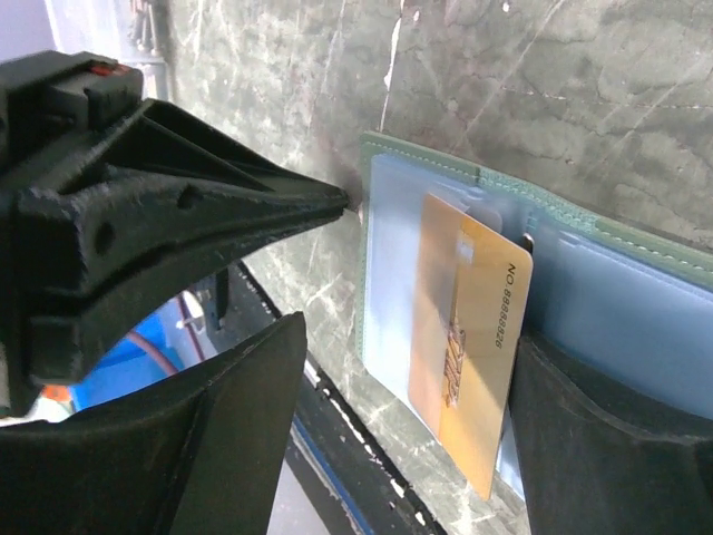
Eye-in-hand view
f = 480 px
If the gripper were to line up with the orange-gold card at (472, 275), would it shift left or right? right
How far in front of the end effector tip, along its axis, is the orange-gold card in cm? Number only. 0.8
